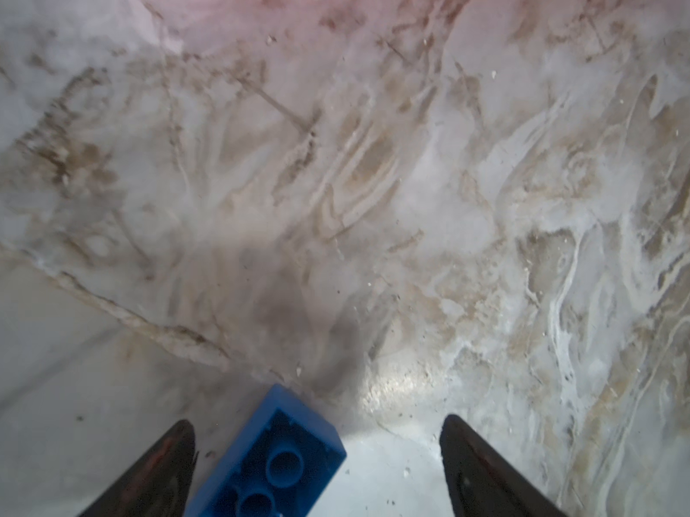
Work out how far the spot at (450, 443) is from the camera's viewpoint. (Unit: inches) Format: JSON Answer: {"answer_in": 3.4}
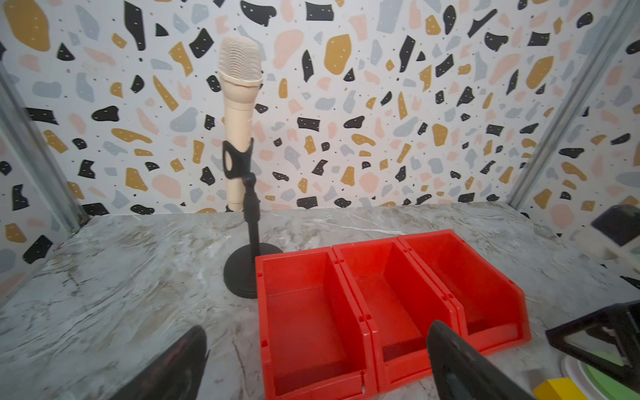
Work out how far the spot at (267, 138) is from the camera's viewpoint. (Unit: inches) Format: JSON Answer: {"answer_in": 20.0}
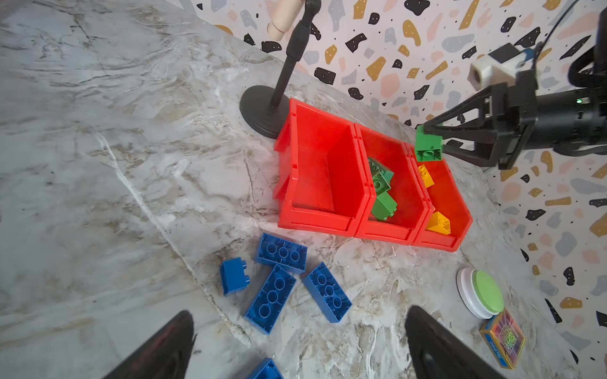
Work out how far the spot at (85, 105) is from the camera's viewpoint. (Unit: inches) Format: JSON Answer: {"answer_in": 10.7}
